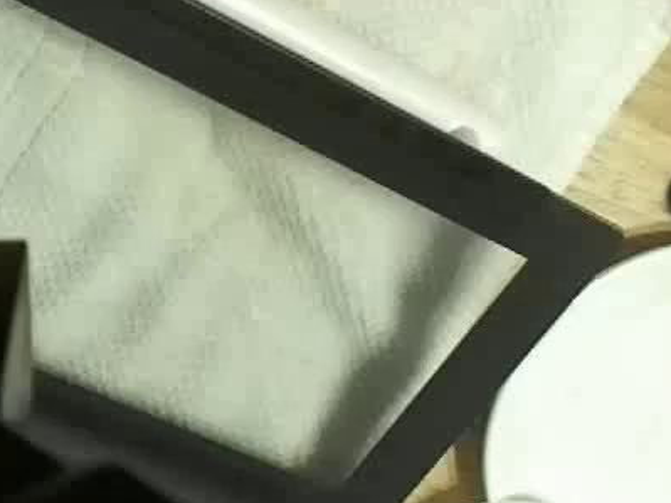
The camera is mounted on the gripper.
camera distance: pixel x=175, y=167 less than the white paper plate at pixel x=602, y=402?
(A) No
(B) Yes
(B) Yes
Quick one: depth of pixel x=115, y=307?
(A) 98.7 cm
(B) 46.7 cm
(B) 46.7 cm
Less than 20 cm from the camera: is that where pixel x=520, y=283 is?
(A) Yes
(B) No
(B) No
Using depth, how far is pixel x=167, y=290 from the white paper plate at pixel x=602, y=402?
(A) 6.0 cm
(B) 10.9 cm
(C) 19.9 cm
(D) 36.4 cm
(C) 19.9 cm
camera to pixel x=246, y=285 distance pls
(A) 94.3 cm
(B) 48.2 cm
(B) 48.2 cm
Give the depth of pixel x=365, y=285 relative to the camera.
(A) 49.5 cm
(B) 73.8 cm
(A) 49.5 cm
